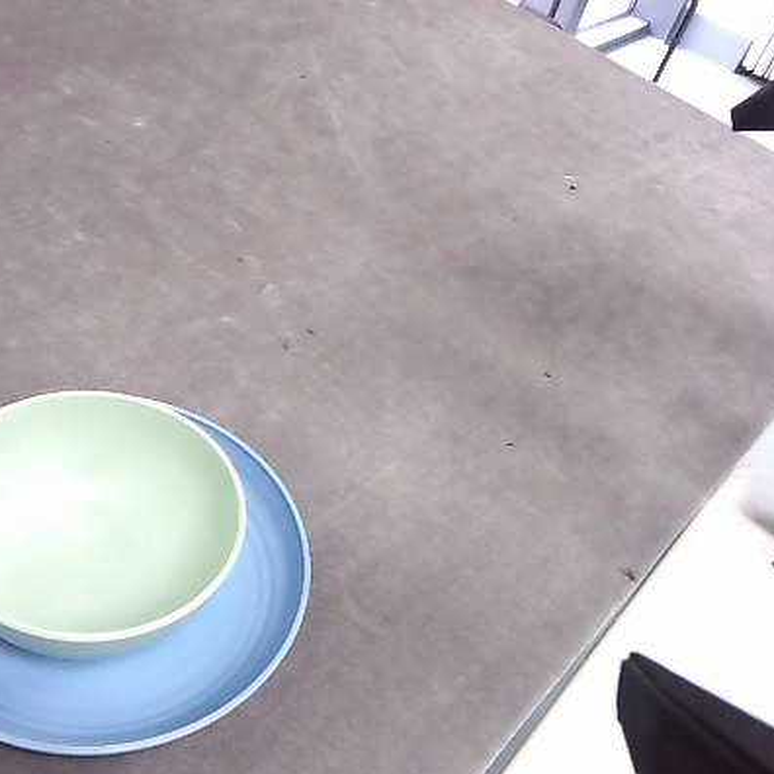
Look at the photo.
1. In this picture, the green bowl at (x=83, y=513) is left of the gripper or right? Tell me briefly.
Measured against the claw, the green bowl lies left.
2. Tell me the end-effector-frame translation to the blue plate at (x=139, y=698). Answer in a sentence.
To touch the blue plate, the robot must shift its gripper 7.1 centimeters to the left, 16.3 centimeters down and 23.1 centimeters forward.
3. Find the distance between the green bowl and the camera. Answer in a sentence.
Looking through the camera, the green bowl is about 44.7 centimeters away.
